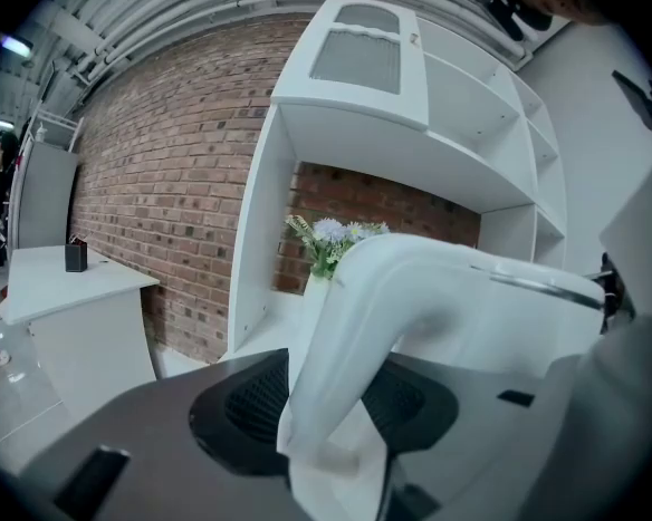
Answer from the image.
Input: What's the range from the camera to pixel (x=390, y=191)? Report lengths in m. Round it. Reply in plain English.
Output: Close to 0.58 m.
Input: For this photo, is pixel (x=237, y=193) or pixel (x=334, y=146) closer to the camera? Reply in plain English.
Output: Pixel (x=334, y=146) is nearer the lens.
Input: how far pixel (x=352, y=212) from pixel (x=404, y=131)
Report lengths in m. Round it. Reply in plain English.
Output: They're about 0.33 m apart.
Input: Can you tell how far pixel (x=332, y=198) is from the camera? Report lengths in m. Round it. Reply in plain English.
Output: Somewhere near 0.58 m.
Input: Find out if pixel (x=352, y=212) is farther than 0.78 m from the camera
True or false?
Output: False
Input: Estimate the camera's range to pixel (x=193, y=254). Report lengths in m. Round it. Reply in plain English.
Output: Roughly 0.59 m.
